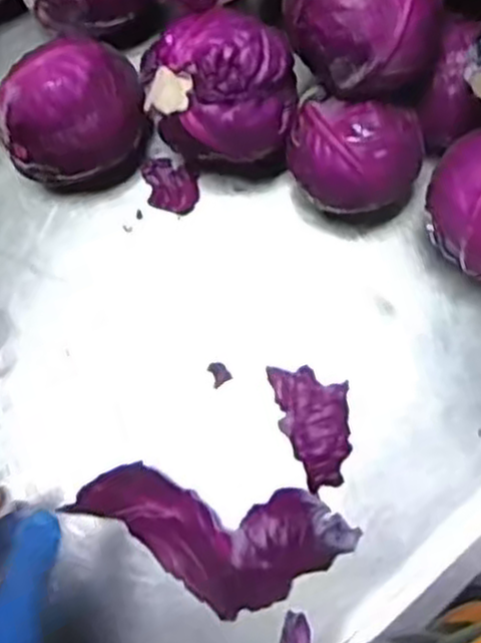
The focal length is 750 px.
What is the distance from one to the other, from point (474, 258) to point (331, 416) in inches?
6.58

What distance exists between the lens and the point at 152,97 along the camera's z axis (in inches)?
21.98

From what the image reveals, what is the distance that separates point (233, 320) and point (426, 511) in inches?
8.16

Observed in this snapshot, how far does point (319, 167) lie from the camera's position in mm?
548

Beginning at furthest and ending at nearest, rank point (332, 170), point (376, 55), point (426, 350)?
point (426, 350), point (332, 170), point (376, 55)

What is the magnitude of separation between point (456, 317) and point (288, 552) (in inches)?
8.58

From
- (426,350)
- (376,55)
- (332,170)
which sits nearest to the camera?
(376,55)

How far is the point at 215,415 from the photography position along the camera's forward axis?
23.60 inches

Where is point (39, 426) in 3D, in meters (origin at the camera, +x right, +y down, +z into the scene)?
(-0.154, 0.078, 0.623)

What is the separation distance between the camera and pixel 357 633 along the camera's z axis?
1.857ft

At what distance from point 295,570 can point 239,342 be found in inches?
6.69

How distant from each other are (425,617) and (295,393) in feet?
0.585

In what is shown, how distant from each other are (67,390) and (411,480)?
0.277m

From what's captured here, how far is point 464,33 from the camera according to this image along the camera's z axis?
530 millimetres

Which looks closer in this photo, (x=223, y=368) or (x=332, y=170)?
(x=332, y=170)

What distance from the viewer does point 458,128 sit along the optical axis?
0.555 metres

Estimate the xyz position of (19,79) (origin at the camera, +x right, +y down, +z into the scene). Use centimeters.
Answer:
(-16.2, -17.8, 55.5)

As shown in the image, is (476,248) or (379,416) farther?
(379,416)

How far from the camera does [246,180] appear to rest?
0.631m

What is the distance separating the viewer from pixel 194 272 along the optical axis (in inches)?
24.54

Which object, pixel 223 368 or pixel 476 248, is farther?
pixel 223 368

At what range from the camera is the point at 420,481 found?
58.6 centimetres

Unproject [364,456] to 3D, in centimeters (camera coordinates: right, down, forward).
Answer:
(9.6, 10.3, 59.1)
